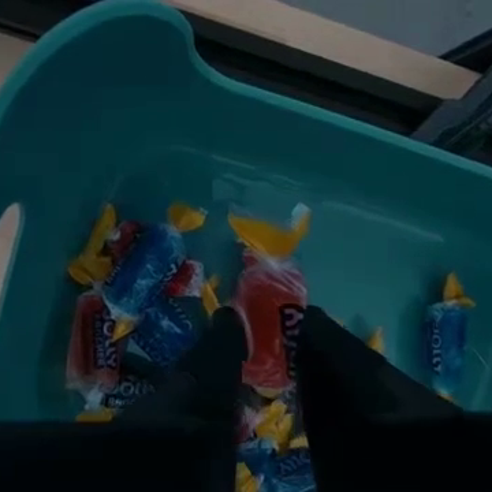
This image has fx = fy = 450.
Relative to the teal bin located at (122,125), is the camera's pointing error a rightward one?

yes

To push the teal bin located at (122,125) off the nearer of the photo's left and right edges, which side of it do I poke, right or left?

right

